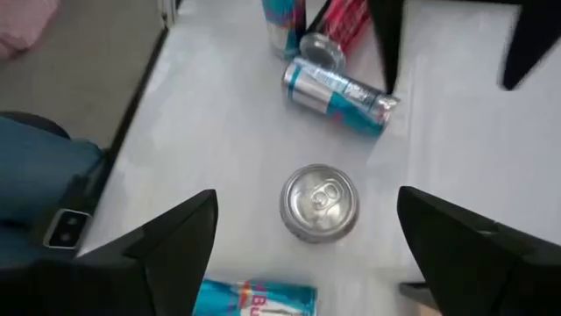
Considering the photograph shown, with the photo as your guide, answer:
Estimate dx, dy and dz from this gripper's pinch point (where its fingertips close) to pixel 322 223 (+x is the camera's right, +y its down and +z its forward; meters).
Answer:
(0.022, 0.031, 0.107)

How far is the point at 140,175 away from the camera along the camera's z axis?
1.249ft

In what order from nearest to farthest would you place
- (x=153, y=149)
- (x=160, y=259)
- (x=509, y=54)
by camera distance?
(x=160, y=259) → (x=509, y=54) → (x=153, y=149)

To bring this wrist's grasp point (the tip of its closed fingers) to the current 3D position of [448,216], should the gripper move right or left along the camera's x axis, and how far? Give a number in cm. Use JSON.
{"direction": "right", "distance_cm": 3.9}

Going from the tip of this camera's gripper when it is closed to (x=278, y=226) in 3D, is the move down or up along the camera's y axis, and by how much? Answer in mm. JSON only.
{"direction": "down", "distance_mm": 64}

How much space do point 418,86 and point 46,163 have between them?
0.528 metres

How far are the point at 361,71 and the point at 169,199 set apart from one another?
309mm

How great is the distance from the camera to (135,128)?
0.405 metres

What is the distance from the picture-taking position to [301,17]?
33.1 centimetres

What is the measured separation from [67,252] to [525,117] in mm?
577

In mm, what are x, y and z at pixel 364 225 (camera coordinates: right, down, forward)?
(99, 78, 327)

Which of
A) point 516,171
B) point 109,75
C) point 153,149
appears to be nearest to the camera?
point 516,171

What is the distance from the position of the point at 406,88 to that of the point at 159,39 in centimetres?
37.9

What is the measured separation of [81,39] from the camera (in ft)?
4.616

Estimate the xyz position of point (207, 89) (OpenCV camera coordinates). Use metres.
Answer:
(-0.103, -0.098, 0.410)

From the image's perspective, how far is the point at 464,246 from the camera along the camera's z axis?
0.245ft

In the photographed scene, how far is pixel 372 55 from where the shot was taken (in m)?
0.394

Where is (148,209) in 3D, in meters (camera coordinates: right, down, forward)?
(-0.168, 0.066, 0.364)

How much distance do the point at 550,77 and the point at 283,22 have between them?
1.127 feet

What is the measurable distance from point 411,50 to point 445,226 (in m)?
0.377

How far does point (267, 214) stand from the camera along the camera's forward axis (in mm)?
344

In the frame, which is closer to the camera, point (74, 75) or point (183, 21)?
point (183, 21)

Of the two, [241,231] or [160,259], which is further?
[241,231]

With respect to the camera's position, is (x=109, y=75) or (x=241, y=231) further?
(x=109, y=75)

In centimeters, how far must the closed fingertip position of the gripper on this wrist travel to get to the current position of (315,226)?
11.4

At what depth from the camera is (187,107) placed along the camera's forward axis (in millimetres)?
405

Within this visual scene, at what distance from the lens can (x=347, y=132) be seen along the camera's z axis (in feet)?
1.196
